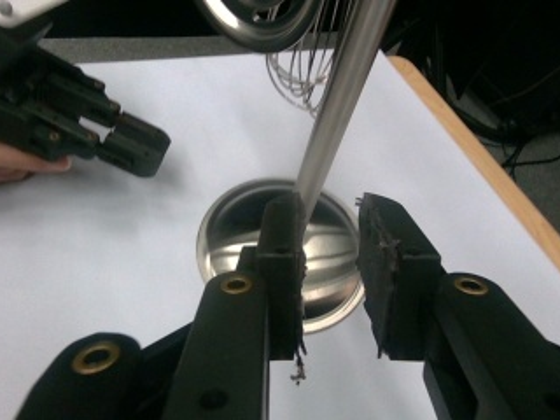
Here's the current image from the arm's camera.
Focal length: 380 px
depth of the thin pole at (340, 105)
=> 192 millimetres, roughly.
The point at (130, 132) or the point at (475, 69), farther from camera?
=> The point at (475, 69) is the farther one.
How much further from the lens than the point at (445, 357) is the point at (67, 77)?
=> 197 millimetres.
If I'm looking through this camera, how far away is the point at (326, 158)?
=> Approximately 221 millimetres.
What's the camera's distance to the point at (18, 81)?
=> That's 235 millimetres.
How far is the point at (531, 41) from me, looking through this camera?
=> I'd estimate 1251 millimetres.
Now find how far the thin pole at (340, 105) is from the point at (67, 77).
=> Somewhere around 197 millimetres.
